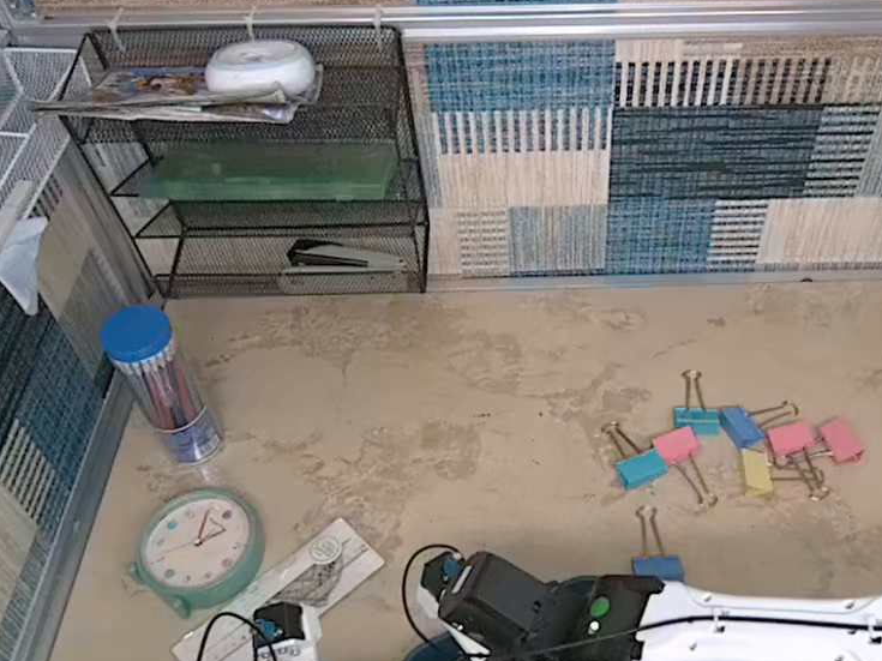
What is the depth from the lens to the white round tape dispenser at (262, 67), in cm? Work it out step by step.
Edge pixels: (207, 67), (317, 67)
Real size ≈ 10.9 cm
Size in the image = 317 − 207 = 110 px
Focal length ≈ 910 px
Distance from the camera = focal length × real size ÷ size in the image = 910 × 10.9 ÷ 110 = 90.2 cm
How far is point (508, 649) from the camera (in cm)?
65.5
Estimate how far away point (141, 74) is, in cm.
95.6
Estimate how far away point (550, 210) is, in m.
1.186
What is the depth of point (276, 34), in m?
0.940
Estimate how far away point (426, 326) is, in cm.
118.8
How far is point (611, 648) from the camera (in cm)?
59.7
